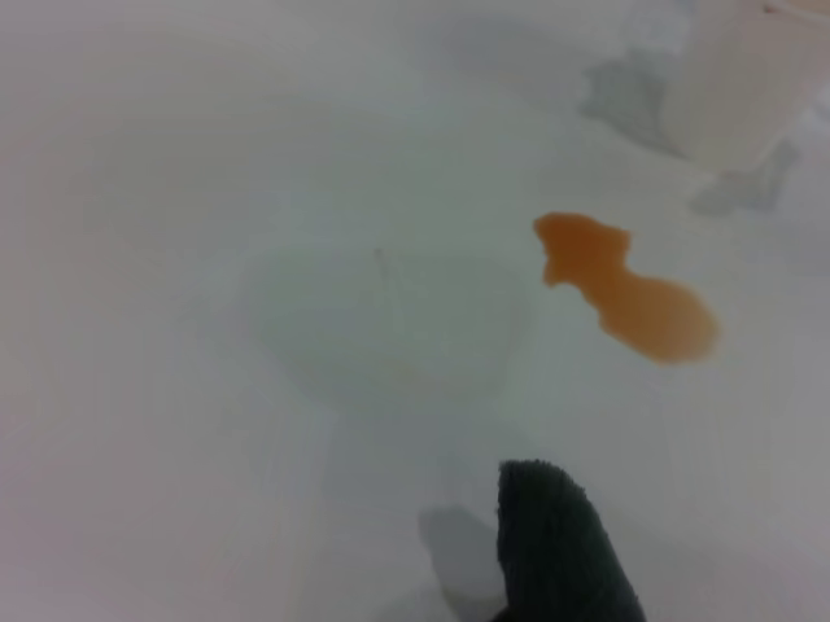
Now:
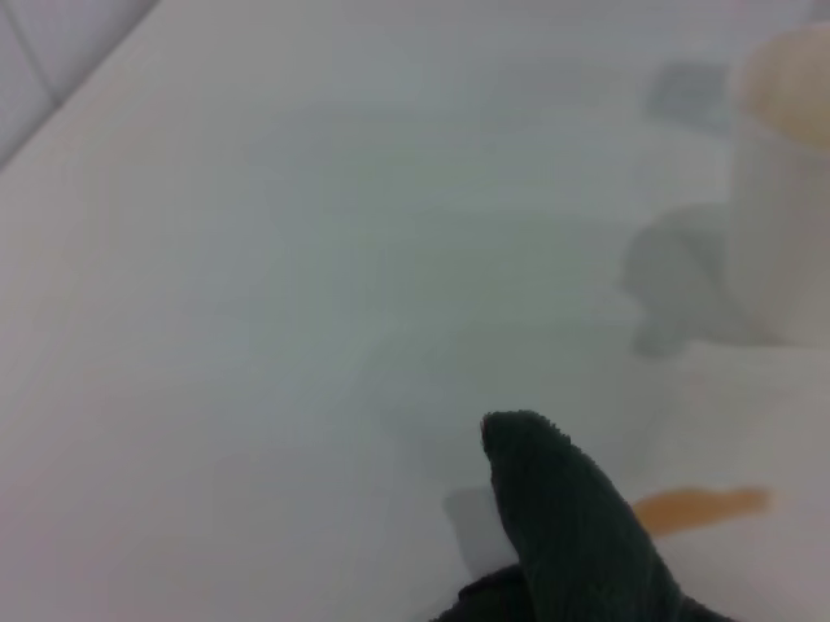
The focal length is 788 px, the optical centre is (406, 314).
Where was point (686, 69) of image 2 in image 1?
out of view
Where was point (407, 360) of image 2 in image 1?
[408, 88]
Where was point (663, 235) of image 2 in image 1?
[622, 70]
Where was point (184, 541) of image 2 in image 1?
[213, 143]
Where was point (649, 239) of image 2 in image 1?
[611, 70]
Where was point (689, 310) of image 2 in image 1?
[623, 121]
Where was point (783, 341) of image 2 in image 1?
[681, 159]
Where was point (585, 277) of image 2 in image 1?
[556, 79]
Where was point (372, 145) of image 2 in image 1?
out of view
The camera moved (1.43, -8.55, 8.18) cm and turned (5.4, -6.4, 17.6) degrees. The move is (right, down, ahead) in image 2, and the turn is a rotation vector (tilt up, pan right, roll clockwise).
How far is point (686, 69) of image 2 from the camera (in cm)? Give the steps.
Match in image 1: out of view, so can't triangulate
Depth ≈ 38.0 cm
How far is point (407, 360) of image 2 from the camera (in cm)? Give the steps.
Match in image 1: (408, 88)
Lens distortion: small
Without the rotation = (408, 88) rotated by (-5.4, 6.4, -17.6) degrees = (438, 162)
Parallax in y = 162 − 360 = -198 px
Pixels from centre = 162 − 314 = -152 px
Depth = (focal length × move down − pixels from centre × move ahead) ÷ parallax = (788 × (-8.55) − (-152) × 8.18) ÷ (-198) = (-6737.4 − (-1243.36)) ÷ (-198) = -5494.04 ÷ (-198) = 27.7 cm
